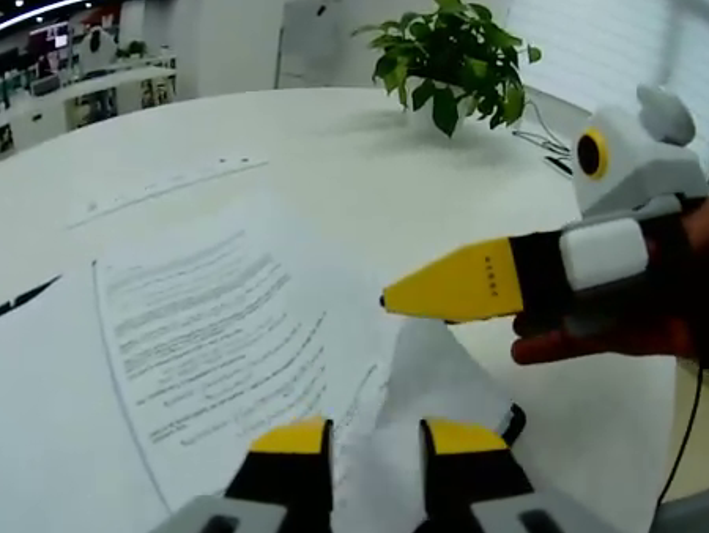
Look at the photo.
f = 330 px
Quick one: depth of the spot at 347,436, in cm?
15.8 centimeters.
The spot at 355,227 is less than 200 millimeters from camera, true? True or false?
false
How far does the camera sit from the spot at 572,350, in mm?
It's roughly 128 millimeters from the lens.
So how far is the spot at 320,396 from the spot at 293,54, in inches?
~140.9 inches
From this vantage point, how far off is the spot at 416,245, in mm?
Around 326 millimeters.
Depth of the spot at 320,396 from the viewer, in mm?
Looks like 175 millimeters.
